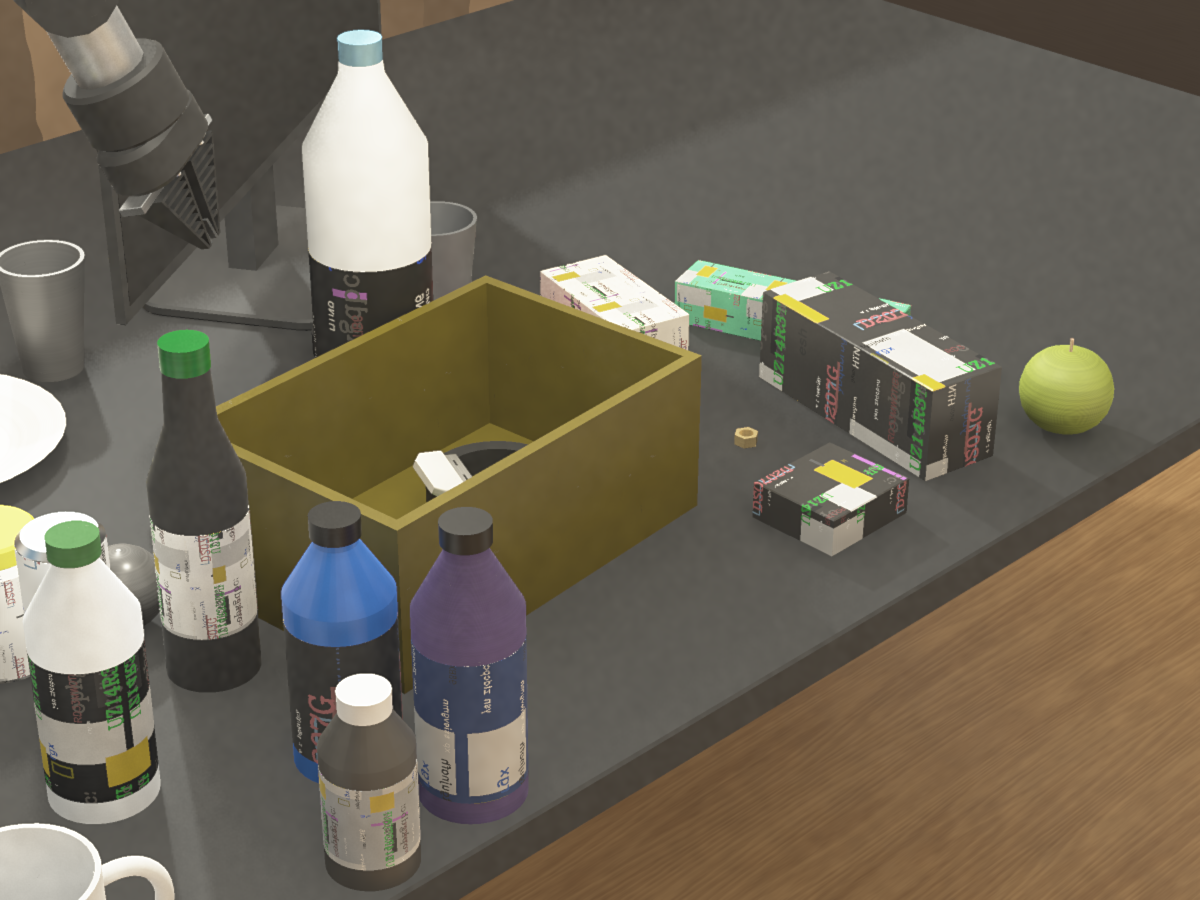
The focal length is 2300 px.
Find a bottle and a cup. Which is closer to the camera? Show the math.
Bottle: at (336, 625), depth ≈ 130.0 cm
Cup: at (45, 307), depth ≈ 176.1 cm
Compare the depths: 130.0 < 176.1
Closer: bottle
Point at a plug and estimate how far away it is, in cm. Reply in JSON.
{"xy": [440, 471], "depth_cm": 159.8}
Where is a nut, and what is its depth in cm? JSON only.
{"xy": [746, 437], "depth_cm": 170.9}
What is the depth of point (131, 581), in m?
1.466
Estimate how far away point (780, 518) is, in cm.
160.4
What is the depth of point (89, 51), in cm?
142.8
